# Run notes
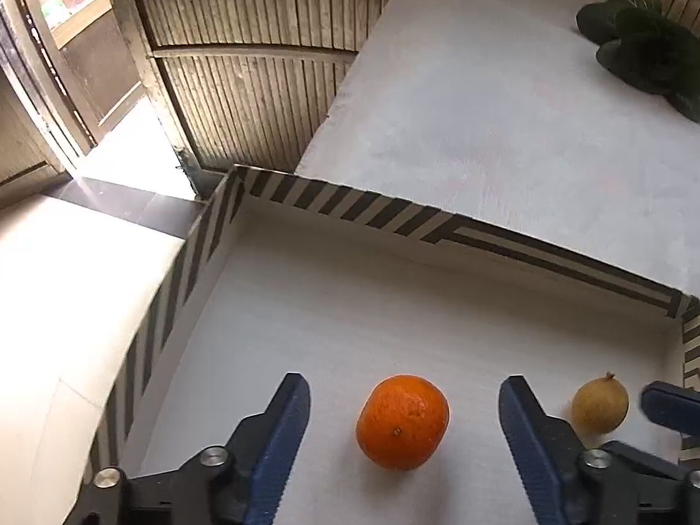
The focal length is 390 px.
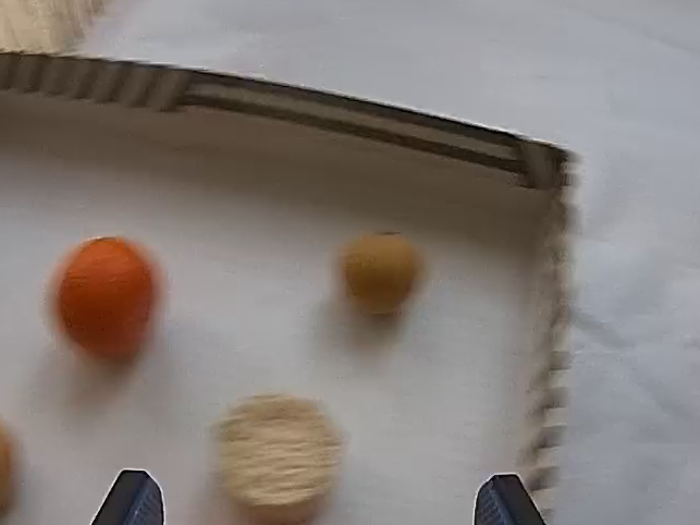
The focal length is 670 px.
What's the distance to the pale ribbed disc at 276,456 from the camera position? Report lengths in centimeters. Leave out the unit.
16.1
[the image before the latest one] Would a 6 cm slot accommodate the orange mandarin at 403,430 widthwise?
Yes.
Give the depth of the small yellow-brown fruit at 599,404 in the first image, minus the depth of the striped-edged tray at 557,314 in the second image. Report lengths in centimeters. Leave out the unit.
-4.0
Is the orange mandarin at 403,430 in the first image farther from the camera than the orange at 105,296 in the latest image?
No.
